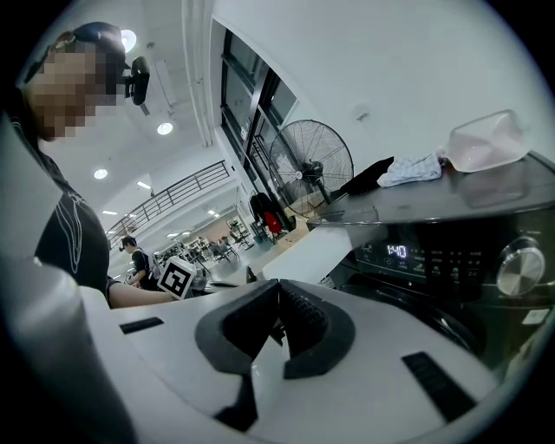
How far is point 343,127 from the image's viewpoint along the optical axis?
0.801 m

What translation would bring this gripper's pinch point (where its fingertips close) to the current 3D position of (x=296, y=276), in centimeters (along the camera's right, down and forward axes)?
(4.4, 7.8, 16.2)

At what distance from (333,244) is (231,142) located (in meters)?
5.113

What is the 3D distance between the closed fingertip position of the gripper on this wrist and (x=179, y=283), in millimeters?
221

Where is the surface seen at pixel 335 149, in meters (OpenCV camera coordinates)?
(0.369, -0.441, 0.768)

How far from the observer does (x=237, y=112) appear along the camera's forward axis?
9.899 feet

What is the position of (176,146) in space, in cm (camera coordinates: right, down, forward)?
(-411.5, -278.5, 406.7)

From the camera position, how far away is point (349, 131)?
0.789m

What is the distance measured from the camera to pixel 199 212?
493.3 centimetres

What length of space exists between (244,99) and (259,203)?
2.651 m

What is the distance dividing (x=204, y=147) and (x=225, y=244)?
165.03 inches

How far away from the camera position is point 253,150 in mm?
3216

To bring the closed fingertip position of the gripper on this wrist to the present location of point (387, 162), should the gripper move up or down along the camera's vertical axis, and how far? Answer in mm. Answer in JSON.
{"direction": "up", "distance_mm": 274}

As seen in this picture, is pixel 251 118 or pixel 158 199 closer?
pixel 251 118

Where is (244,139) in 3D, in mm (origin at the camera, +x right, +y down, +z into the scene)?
(-856, -1937, 2942)

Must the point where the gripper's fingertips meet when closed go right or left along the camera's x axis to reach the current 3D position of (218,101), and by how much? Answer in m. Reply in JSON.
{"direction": "left", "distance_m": 1.892}

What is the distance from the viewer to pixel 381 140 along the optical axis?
0.635m

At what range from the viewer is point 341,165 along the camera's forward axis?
79.9cm

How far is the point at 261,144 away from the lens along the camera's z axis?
8.797ft

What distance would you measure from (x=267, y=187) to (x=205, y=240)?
3690 millimetres

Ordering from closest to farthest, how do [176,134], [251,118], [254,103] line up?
[254,103], [251,118], [176,134]

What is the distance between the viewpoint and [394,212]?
175 mm

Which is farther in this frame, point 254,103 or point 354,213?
point 254,103

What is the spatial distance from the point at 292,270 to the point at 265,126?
2700 millimetres

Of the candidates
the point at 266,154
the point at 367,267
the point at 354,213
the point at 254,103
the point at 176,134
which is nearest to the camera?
the point at 367,267

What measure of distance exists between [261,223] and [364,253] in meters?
3.617

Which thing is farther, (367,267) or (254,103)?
(254,103)
